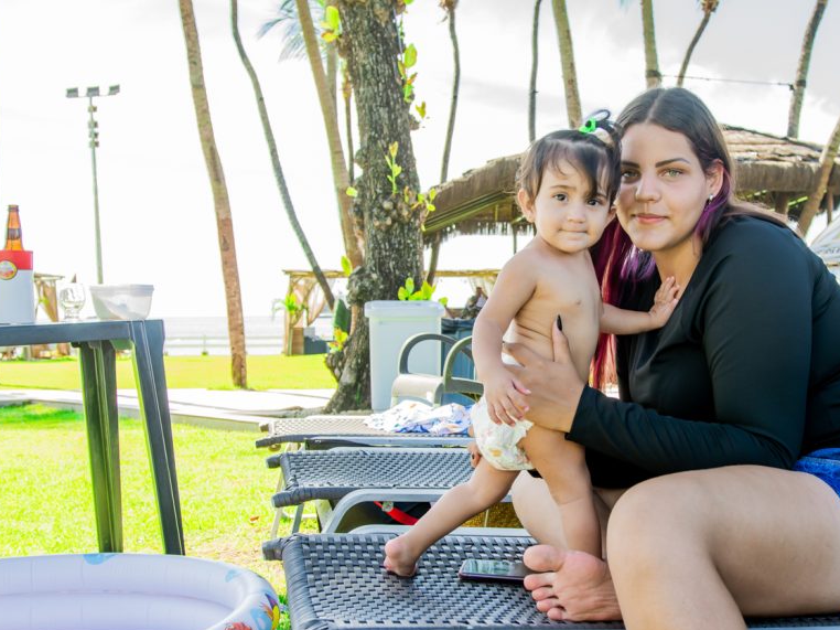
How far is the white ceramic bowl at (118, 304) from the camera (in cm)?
278.5
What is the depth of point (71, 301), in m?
3.131
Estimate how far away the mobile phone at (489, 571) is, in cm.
206.2
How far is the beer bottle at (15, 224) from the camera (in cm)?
285.7
